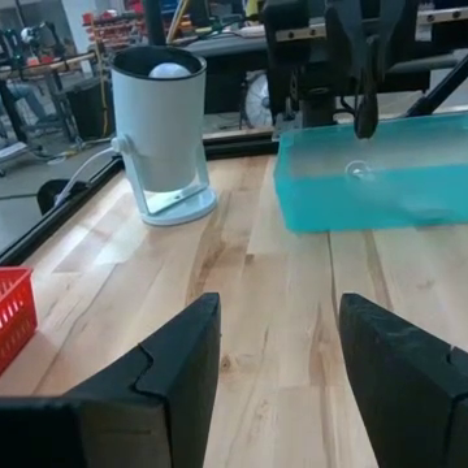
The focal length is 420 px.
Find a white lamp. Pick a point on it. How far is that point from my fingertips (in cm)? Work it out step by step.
Where the fingertips would meet: at (282, 313), depth ≈ 11.0 cm
White lamp: at (156, 72), depth ≈ 56.6 cm
Ahead = object depth − fingertip depth = 56.6 − 11.0 = 45.6 cm
Right of the fingertips ≈ -12.7 cm
Down from the fingertips ≈ -24.5 cm
Total distance = √(ahead² + right² + down²) = √(45.6² + (-12.7)² + (-24.5)²) = 53.3 cm
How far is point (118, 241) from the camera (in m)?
0.661
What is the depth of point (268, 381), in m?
0.371
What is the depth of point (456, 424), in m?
0.058
